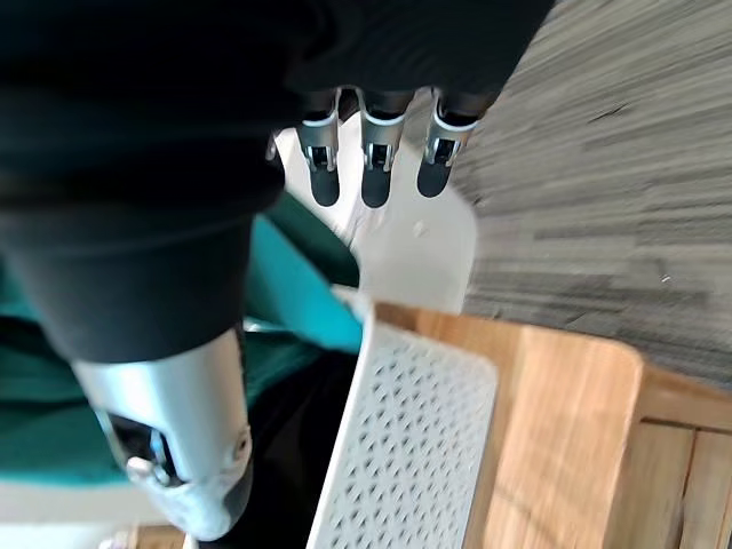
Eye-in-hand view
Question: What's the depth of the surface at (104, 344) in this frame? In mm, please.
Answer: 61 millimetres from the camera.

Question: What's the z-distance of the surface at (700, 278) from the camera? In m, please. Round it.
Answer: Somewhere near 0.63 metres.

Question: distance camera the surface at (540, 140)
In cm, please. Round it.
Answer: 102 centimetres, roughly.

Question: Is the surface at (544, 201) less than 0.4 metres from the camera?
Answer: No.

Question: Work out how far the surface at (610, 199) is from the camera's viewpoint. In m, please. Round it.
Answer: Somewhere near 0.81 metres.

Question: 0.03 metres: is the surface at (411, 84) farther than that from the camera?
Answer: Yes.

